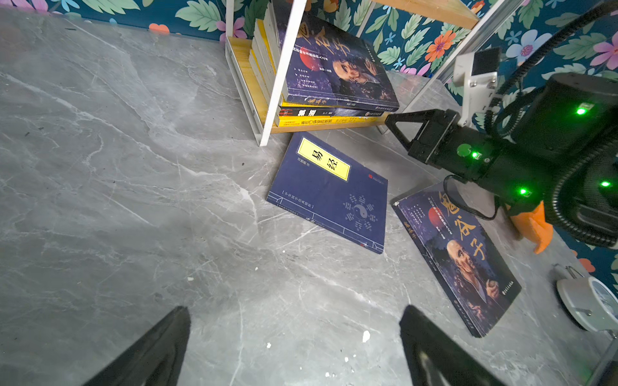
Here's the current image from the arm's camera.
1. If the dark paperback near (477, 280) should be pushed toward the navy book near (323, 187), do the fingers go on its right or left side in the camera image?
right
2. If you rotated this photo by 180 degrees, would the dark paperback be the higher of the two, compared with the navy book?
yes
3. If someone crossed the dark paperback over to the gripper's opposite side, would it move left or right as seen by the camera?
left
